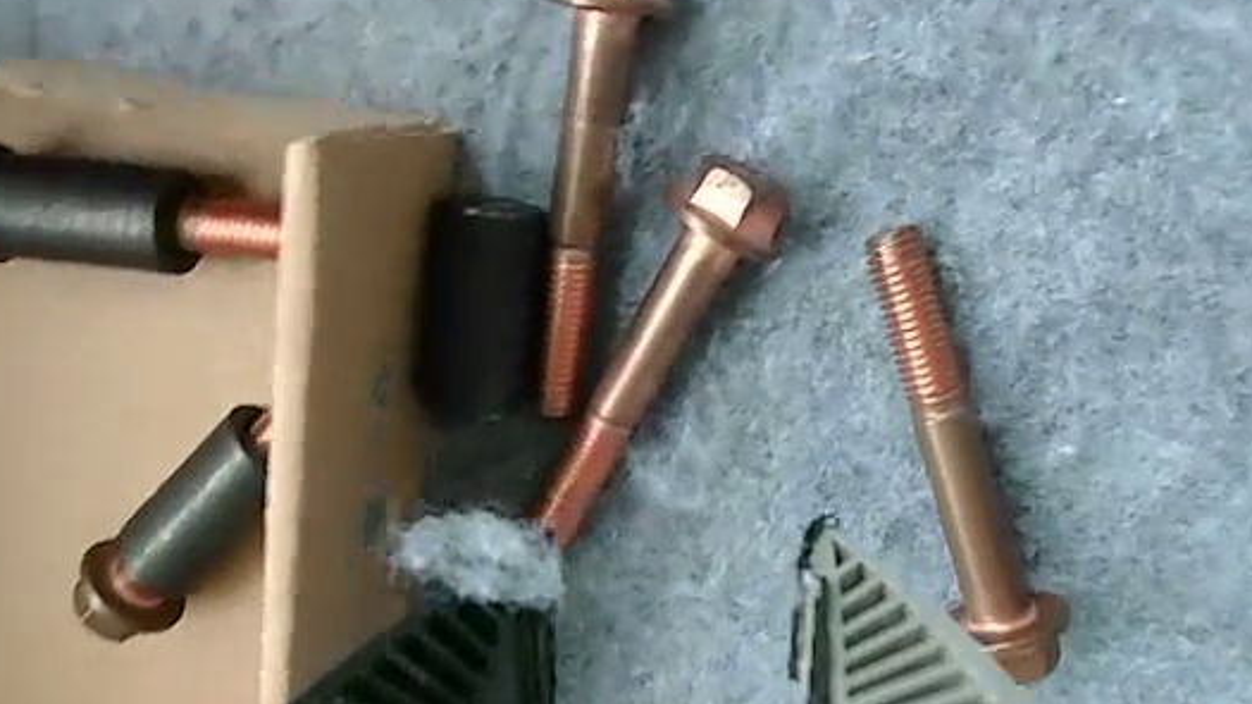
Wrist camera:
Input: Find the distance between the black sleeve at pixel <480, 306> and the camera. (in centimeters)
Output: 17.1
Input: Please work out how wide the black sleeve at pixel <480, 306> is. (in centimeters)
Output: 2.1
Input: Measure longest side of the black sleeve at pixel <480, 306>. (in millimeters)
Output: 37
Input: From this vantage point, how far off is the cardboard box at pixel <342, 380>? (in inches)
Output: 6.0
